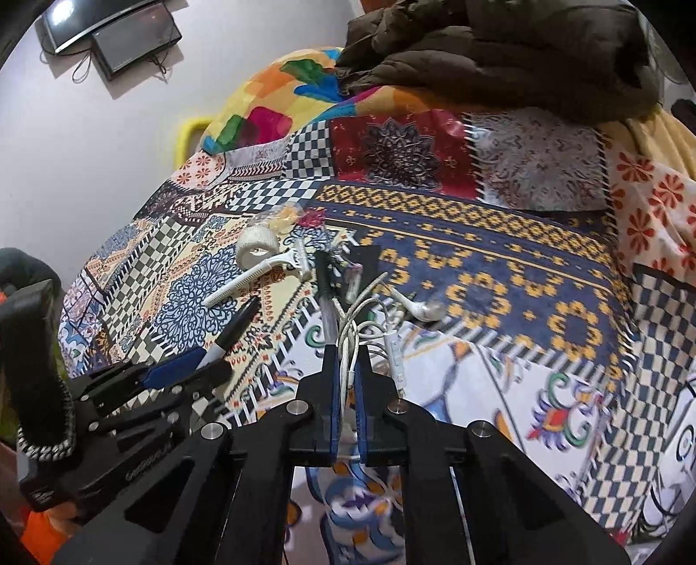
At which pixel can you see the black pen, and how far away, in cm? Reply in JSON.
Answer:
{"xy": [324, 282], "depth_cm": 18.4}

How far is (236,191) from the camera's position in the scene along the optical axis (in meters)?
0.356

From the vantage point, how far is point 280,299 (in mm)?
202

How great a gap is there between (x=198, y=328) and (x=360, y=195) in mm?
193

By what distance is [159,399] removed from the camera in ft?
0.383

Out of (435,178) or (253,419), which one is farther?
(435,178)

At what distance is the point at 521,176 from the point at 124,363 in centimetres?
38.8

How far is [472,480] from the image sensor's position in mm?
52

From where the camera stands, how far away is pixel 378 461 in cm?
6.4

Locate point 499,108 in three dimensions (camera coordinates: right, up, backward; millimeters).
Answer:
(163, 187, -211)

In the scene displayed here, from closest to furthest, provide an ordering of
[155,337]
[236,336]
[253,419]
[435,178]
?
[253,419] < [236,336] < [155,337] < [435,178]

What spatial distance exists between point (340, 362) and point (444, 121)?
0.277 metres

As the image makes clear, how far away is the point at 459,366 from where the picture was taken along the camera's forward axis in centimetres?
13.6

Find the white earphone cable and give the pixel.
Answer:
[349, 343]

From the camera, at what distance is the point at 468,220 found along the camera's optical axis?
0.636ft

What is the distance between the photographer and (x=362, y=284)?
18.3 cm

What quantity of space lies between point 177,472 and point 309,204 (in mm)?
254

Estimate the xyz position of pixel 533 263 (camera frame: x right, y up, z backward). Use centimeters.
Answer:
(12.9, 1.4, -15.6)

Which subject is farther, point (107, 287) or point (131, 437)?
point (107, 287)
